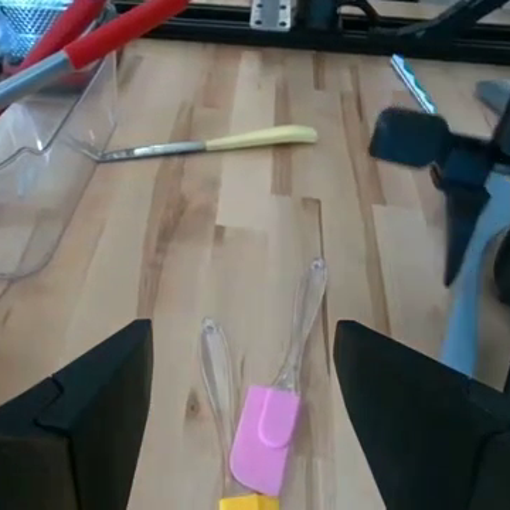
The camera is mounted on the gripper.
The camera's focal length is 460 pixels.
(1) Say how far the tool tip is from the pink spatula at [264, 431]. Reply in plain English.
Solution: roughly 17.2 centimeters
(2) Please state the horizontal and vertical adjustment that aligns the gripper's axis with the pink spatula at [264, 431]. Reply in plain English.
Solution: You'd move 2.4 centimeters to the right and 12.5 centimeters down.
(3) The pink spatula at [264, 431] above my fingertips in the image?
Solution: No.
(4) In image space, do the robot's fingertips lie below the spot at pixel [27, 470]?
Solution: No.
